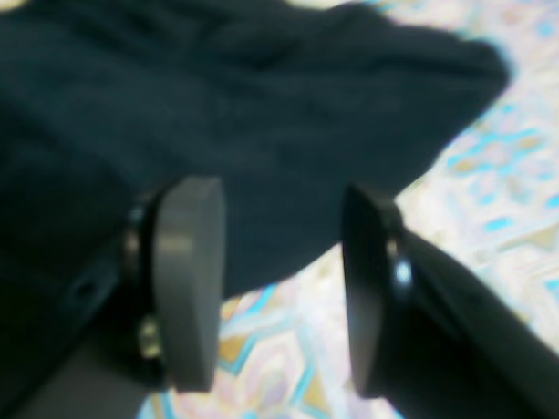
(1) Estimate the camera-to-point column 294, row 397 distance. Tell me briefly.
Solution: The z-distance from the camera to point column 294, row 397 is 229 millimetres.
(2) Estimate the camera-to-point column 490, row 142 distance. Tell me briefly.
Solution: The z-distance from the camera to point column 490, row 142 is 296 millimetres.
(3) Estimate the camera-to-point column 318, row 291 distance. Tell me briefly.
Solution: The z-distance from the camera to point column 318, row 291 is 251 millimetres.
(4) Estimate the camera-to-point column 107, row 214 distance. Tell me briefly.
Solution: The z-distance from the camera to point column 107, row 214 is 259 millimetres.
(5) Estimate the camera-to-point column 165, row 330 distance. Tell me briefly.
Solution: The z-distance from the camera to point column 165, row 330 is 90 millimetres.
